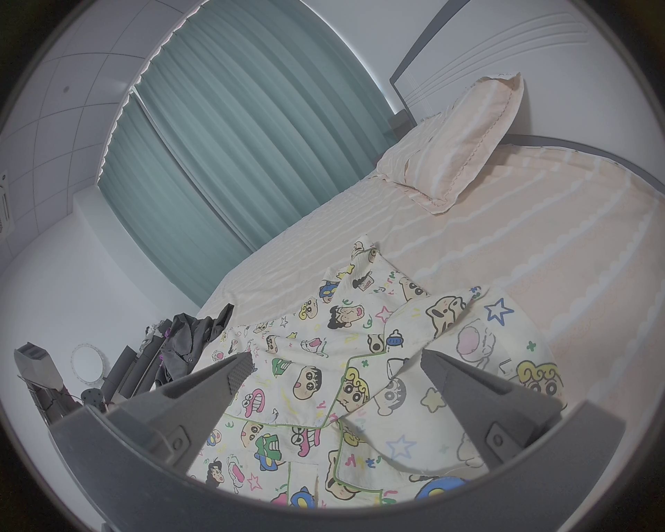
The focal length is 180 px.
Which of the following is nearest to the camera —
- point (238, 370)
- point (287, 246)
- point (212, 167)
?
point (238, 370)

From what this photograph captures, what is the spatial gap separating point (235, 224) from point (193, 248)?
2.487 ft

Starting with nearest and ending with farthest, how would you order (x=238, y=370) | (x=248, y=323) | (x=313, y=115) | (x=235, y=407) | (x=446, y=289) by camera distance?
(x=238, y=370), (x=446, y=289), (x=235, y=407), (x=248, y=323), (x=313, y=115)

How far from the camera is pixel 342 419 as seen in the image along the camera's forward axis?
152 millimetres

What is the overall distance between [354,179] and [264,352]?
1.441 meters

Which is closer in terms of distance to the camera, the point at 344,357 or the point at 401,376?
the point at 401,376

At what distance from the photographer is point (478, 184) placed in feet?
1.005

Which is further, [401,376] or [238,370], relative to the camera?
[401,376]

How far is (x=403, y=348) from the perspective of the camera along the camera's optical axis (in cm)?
15.8

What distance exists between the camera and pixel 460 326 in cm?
13.8

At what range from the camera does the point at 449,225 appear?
10.98 inches

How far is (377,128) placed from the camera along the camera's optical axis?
1.204 metres

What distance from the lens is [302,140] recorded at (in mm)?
1225

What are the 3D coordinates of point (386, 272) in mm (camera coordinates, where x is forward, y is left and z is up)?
(264, -82, -10)

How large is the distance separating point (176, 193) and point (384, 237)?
7.109ft

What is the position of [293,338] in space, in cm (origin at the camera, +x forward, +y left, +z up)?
(30.1, 6.8, -12.8)

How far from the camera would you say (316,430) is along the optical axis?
0.497 feet

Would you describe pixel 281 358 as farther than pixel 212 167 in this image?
No

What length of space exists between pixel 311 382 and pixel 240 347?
267 mm

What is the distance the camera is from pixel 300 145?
1.250 metres

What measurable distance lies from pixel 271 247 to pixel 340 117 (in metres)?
1.124

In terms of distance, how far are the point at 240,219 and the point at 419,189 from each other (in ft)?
5.420

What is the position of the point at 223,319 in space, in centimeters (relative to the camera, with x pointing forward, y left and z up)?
(58.5, 40.2, -19.9)
